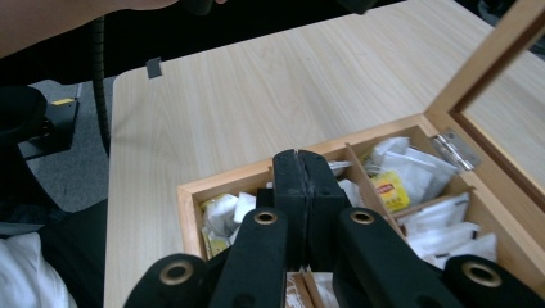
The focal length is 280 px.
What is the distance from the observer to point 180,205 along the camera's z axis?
221 millimetres

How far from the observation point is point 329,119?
0.356m

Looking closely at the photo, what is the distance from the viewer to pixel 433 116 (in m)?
0.246

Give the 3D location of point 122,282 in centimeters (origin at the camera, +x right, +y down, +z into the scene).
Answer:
(-14.1, 12.2, 26.2)

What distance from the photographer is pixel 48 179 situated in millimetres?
1117

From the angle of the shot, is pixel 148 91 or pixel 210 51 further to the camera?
pixel 210 51

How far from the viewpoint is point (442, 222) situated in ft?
0.694

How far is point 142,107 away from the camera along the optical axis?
0.398m

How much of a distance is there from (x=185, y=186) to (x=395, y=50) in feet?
1.227

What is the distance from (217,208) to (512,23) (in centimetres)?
25.0

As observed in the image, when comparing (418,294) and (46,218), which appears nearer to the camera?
(418,294)

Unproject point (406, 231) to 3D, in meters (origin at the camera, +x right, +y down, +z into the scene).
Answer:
(0.103, 0.059, 0.212)

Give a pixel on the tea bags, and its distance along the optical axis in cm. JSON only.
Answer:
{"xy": [391, 179], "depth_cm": 22.7}

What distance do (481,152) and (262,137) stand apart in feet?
0.722

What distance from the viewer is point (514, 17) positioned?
7.24 inches

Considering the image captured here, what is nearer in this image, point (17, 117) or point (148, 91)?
point (17, 117)

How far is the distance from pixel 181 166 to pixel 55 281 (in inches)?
6.79

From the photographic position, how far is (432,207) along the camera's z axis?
20.4 centimetres
